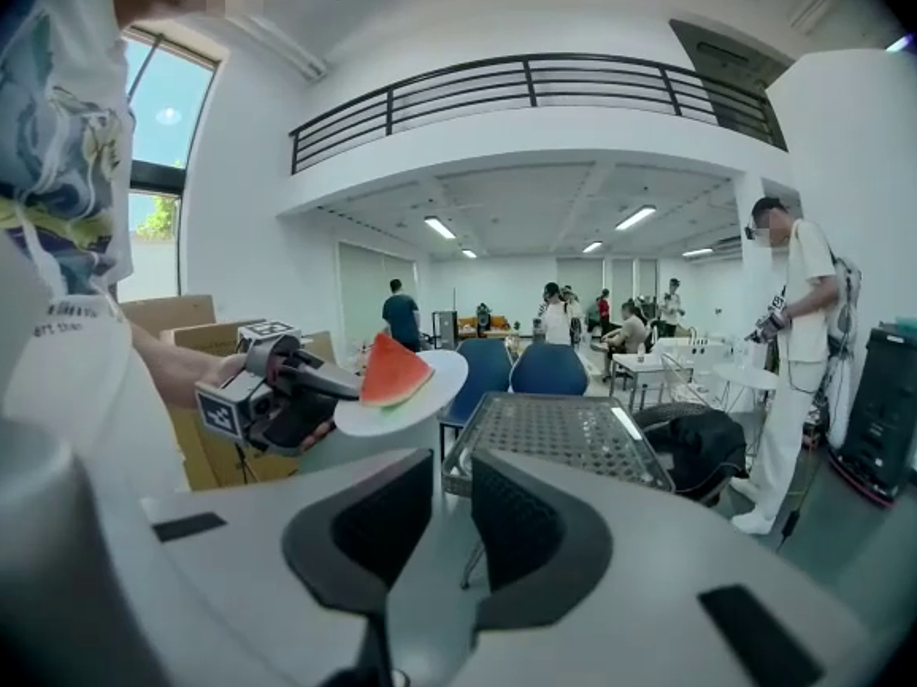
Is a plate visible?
Yes.
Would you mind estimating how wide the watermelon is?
56 mm.
